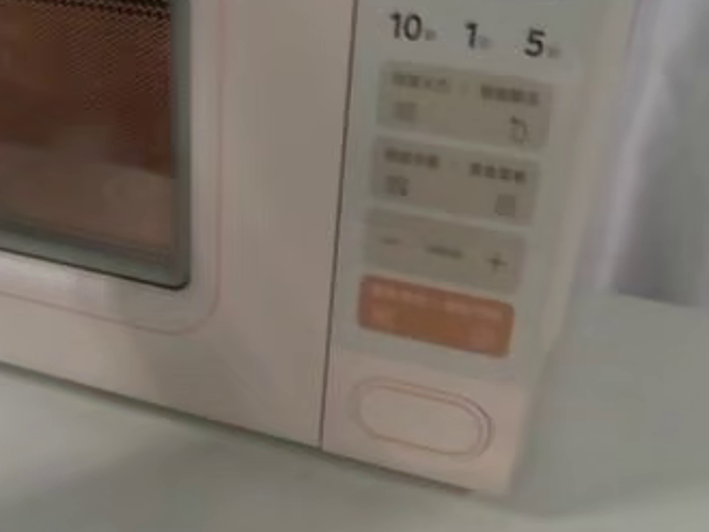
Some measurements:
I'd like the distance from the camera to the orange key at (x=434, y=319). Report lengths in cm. Looks like 32 centimeters.
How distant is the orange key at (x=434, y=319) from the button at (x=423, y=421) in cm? Roughly 5 centimeters.
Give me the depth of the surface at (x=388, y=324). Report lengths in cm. The surface at (x=388, y=324) sits about 33 centimeters away.
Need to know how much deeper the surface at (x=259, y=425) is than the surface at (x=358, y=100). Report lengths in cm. My estimate is 7 centimeters.
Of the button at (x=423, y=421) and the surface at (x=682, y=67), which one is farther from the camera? Looks like the surface at (x=682, y=67).
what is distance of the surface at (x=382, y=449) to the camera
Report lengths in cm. Estimated at 35 centimeters.
